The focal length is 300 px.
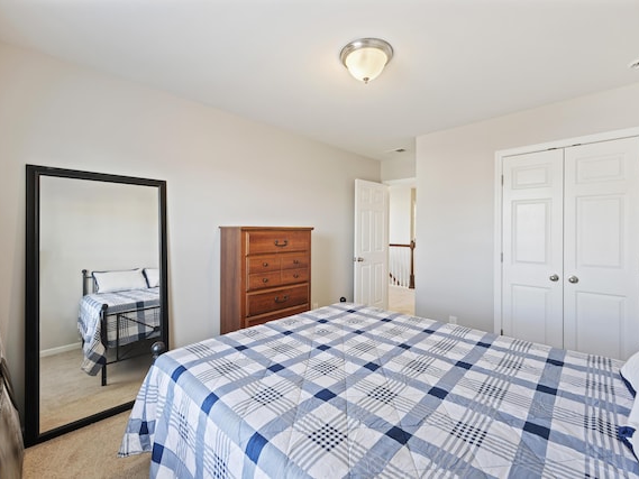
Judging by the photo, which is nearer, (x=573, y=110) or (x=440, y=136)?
(x=573, y=110)

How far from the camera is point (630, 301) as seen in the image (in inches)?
91.1

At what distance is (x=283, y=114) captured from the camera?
2.98m

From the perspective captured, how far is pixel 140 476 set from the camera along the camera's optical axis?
166cm

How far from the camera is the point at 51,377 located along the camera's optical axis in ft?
6.68

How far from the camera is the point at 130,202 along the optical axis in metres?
2.36

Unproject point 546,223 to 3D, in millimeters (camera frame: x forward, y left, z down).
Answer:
(2698, -2081, -144)

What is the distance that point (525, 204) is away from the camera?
111 inches

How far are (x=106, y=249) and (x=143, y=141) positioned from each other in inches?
34.7

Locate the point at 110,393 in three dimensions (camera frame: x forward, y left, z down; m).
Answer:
(2.27, 1.53, 1.13)

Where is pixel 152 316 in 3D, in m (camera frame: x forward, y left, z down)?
(2.47, 1.34, 0.62)

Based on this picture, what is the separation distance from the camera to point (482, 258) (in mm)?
3078

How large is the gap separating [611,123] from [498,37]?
147cm

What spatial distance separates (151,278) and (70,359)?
2.32ft

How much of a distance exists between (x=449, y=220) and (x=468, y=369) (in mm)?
2269

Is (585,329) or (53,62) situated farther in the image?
(585,329)

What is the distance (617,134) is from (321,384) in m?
2.98

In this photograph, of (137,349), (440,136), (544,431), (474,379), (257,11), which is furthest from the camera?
(440,136)

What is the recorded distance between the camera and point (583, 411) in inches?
39.5

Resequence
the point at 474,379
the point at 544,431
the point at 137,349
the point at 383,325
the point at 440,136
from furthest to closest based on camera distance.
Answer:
the point at 440,136, the point at 137,349, the point at 383,325, the point at 474,379, the point at 544,431

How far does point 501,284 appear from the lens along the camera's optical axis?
2.95 meters

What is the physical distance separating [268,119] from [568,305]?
3306 mm
